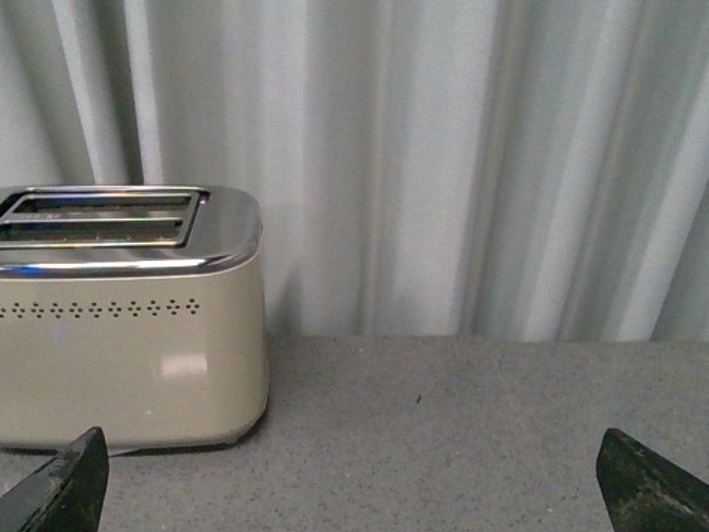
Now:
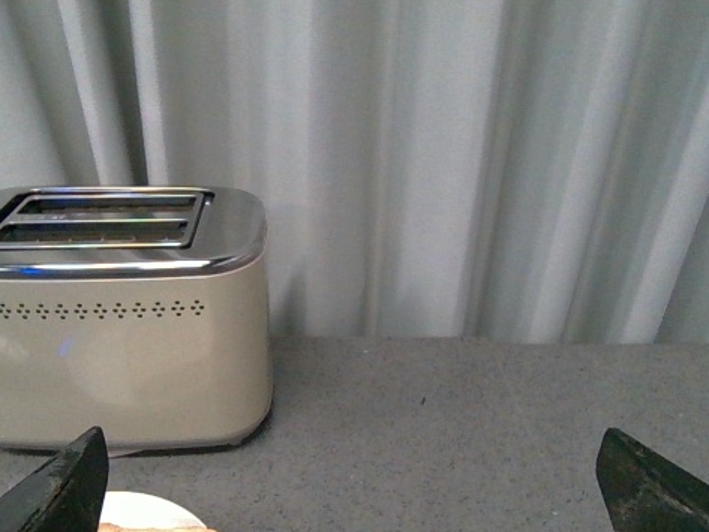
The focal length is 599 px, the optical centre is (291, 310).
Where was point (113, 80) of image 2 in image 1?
[108, 79]
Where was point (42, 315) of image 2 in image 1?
[37, 314]
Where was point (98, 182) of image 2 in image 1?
[93, 181]
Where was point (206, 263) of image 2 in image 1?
[201, 261]
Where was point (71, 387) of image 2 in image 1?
[66, 386]
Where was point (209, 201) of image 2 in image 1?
[204, 200]
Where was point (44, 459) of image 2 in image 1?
[42, 458]
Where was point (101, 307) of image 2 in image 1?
[96, 306]
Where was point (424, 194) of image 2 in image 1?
[420, 192]
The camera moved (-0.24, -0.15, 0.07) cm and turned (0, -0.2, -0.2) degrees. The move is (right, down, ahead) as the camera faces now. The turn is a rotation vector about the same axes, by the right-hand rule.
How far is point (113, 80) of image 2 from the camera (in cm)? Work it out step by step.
In image 1: (108, 79)
Lens distortion: small
Without the rotation = (108, 79) rotated by (0, 0.2, 0.2) degrees = (111, 79)
Disparity in x = 111 - 113 = -2 px, too small to triangulate
Depth ≈ 54.0 cm
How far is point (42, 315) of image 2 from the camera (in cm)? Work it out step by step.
In image 1: (37, 314)
Lens distortion: small
Without the rotation = (37, 314) rotated by (0, 0.2, 0.2) degrees = (39, 313)
Disparity in x = 39 - 42 = -3 px, too small to triangulate
Depth ≈ 41.2 cm
